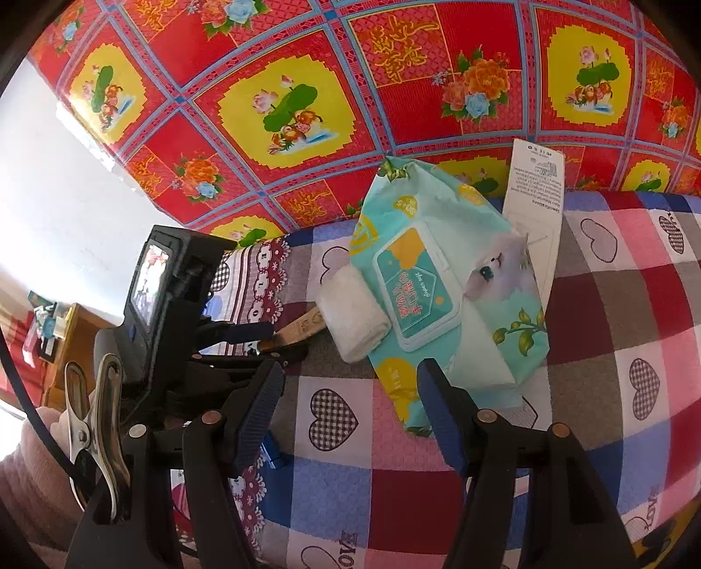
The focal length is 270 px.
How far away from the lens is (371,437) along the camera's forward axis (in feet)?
0.659

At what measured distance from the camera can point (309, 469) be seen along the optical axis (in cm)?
20.3

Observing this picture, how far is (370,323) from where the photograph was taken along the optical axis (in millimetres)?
205

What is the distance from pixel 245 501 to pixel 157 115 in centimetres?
39.5

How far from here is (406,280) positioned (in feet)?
0.659

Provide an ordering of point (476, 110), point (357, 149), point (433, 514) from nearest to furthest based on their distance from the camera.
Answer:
point (433, 514) → point (476, 110) → point (357, 149)

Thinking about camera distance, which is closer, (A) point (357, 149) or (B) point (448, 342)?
(B) point (448, 342)

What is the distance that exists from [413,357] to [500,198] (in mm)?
211

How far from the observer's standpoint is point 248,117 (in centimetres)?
19.2

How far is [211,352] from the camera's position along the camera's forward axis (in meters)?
0.308

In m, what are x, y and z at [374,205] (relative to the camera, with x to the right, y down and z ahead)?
(0.020, -0.079, 0.231)

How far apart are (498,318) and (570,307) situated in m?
0.125

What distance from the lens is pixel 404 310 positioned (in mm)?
197

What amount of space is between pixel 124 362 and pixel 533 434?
0.672 ft

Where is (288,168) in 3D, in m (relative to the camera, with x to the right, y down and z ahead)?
(-0.066, -0.130, 0.253)

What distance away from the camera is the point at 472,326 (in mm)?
127

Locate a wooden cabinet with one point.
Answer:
(65, 346)

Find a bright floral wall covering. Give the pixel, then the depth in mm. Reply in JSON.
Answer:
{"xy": [306, 79], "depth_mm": 163}

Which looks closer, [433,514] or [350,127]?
[433,514]

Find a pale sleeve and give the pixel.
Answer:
(30, 476)
